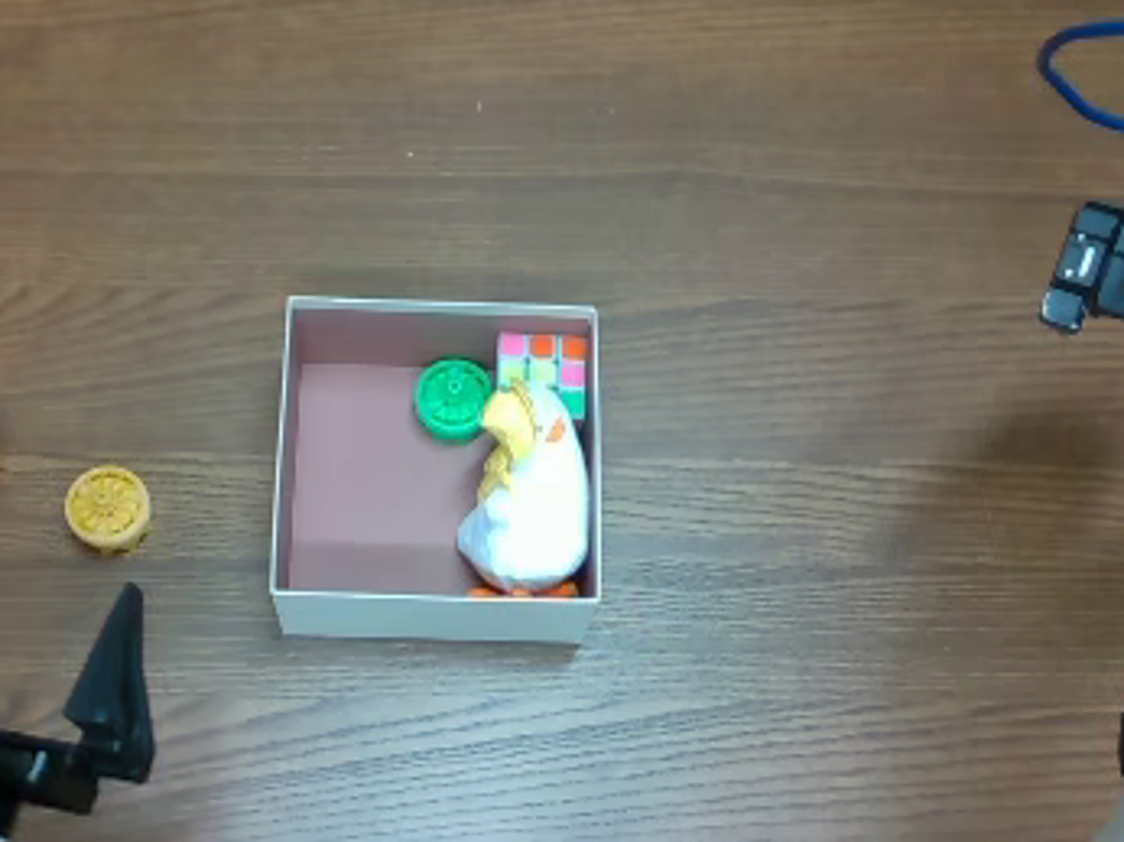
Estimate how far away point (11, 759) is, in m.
0.627
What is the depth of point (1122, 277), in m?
0.738
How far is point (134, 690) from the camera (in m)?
0.676
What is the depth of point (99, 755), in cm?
64.7
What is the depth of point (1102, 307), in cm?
73.5
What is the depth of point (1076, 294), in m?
0.766
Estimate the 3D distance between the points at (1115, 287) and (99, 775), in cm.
54.6
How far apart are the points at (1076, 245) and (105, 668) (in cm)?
53.0
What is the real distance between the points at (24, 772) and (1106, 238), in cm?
59.1
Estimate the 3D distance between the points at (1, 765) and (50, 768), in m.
0.020
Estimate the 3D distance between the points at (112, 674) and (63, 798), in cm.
5.8
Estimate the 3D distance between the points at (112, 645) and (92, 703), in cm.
3.4
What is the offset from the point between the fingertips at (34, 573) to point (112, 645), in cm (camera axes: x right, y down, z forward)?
4.6, 3.0, -4.0
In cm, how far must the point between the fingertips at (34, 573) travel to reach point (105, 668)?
7.9
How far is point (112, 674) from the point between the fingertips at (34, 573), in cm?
7.9
